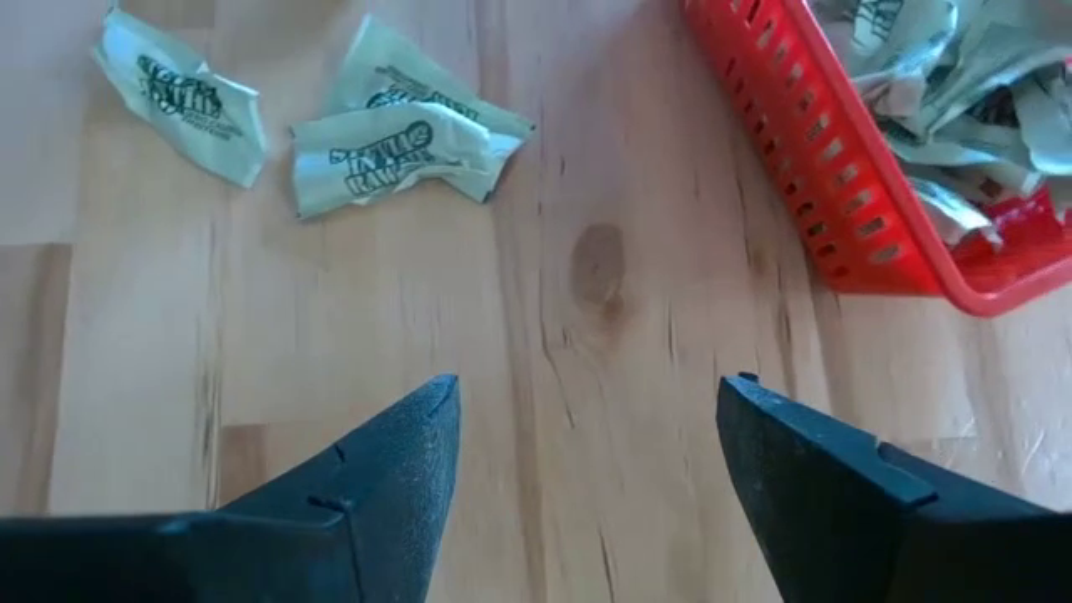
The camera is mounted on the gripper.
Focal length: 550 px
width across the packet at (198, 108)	0.027 m.
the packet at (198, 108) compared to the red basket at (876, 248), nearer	The red basket.
